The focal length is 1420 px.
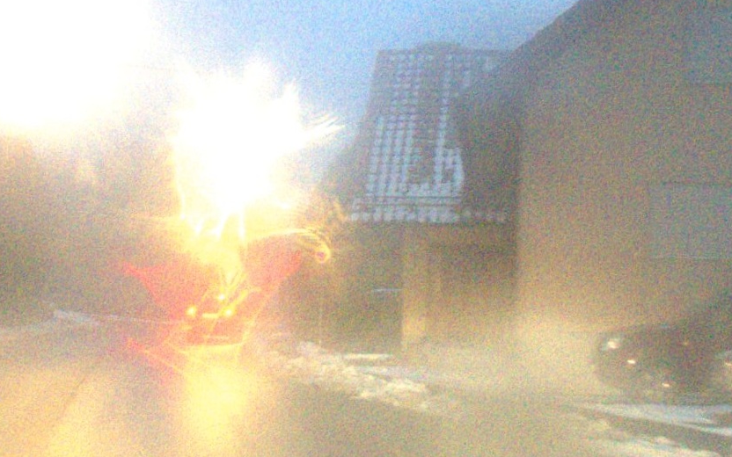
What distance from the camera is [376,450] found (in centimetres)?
1487

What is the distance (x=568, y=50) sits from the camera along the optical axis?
2371 cm

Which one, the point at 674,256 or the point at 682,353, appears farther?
the point at 674,256

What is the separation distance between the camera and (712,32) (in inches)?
929

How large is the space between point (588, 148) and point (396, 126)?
10319 mm

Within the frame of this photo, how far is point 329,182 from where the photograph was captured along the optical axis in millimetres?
46699

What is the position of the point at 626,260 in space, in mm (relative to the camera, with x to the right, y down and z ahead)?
(4218, 501, 23248)

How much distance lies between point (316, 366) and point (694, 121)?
838 centimetres

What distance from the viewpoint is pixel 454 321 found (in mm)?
32180

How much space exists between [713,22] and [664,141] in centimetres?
206

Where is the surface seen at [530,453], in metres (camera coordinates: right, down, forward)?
(1.72, 2.25, 14.91)

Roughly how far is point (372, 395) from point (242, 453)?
8.51m

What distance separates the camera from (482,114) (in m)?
23.6

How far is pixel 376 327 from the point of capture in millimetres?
36657

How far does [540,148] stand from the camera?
77.4 ft

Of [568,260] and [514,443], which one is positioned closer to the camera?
[514,443]

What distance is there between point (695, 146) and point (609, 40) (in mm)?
2170

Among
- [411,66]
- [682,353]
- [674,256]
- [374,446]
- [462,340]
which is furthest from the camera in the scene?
[411,66]

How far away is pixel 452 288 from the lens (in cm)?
3219

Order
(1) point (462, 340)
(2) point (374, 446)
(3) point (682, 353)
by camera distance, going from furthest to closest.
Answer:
(1) point (462, 340) > (3) point (682, 353) > (2) point (374, 446)

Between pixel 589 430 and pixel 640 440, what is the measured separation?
1748mm

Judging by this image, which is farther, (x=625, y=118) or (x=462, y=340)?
(x=462, y=340)

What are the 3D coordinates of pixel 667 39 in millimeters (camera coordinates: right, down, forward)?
(4905, -2946, 23585)
